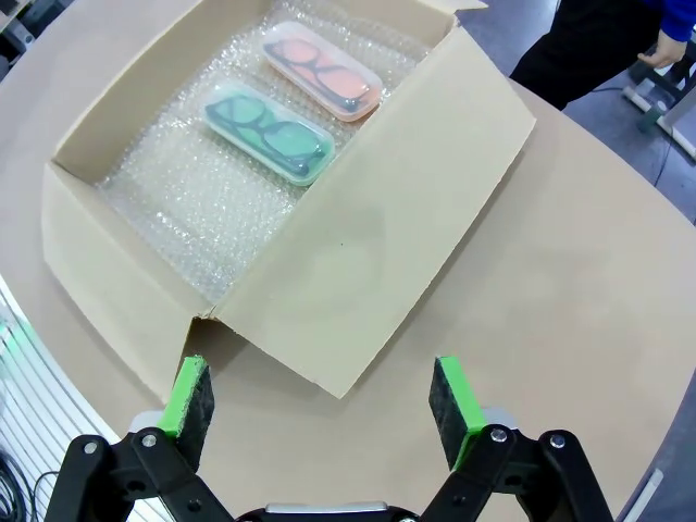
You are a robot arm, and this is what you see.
lens-to-point x=173, y=113 distance:
40 cm
true distance point x=635, y=135 to the pale pink case near x=323, y=67:
165 cm
depth at the mint green case near x=269, y=133:
37 cm
point x=138, y=77 depth value:
35 cm
range to the cardboard box near x=381, y=250:
31 cm
